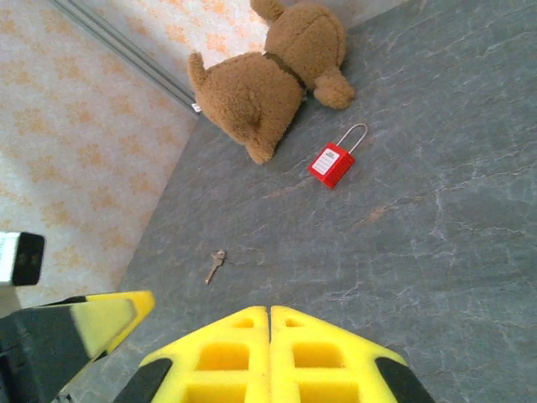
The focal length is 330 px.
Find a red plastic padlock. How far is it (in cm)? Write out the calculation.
Pixel: (334, 161)
Edges: (330, 142), (354, 162)
Size in pixels = sqrt((354 - 330)**2 + (162 - 142)**2) = 31 px
Actual size ~ 3.9 cm
Depth = focal length * actual size / size in pixels = 330 * 3.9 / 31 = 41.5 cm
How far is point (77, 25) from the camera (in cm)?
70.5
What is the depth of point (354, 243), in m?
0.34
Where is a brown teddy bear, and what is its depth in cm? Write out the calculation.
Pixel: (250, 94)
Edges: (206, 116), (341, 24)
Size in pixels = sqrt((341 - 206)**2 + (116 - 24)**2) = 163 px
Actual size ~ 23.1 cm
Depth = focal length * actual size / size in pixels = 330 * 23.1 / 163 = 46.8 cm
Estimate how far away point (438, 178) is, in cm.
30.8
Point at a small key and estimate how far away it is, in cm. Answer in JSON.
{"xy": [219, 256], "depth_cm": 47.4}
